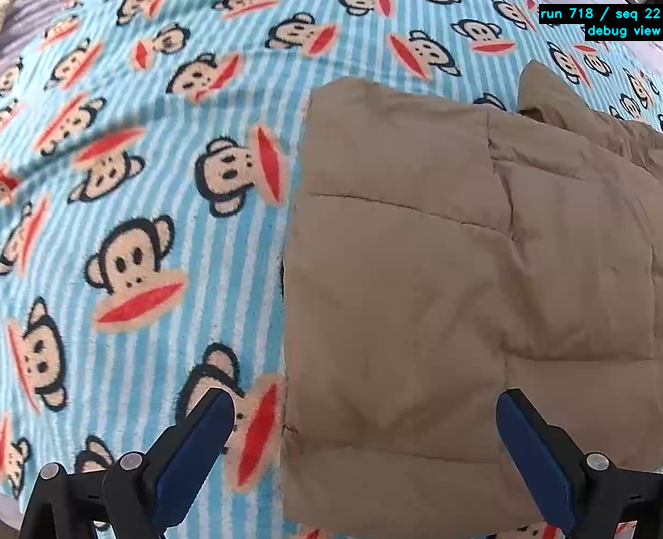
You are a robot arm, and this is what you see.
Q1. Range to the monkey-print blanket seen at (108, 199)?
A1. 21.4 cm

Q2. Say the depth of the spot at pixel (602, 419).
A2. 12.5 cm

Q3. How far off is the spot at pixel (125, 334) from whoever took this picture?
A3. 18.5 cm

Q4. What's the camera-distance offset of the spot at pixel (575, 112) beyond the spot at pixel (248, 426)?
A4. 2.8 cm

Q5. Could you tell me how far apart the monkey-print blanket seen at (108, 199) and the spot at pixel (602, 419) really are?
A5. 36.4 cm

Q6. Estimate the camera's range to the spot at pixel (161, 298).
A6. 19.6 cm

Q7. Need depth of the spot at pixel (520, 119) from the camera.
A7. 18.2 cm

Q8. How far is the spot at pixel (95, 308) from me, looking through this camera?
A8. 18.6 cm

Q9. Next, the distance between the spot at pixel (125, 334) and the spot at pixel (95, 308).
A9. 3.2 cm

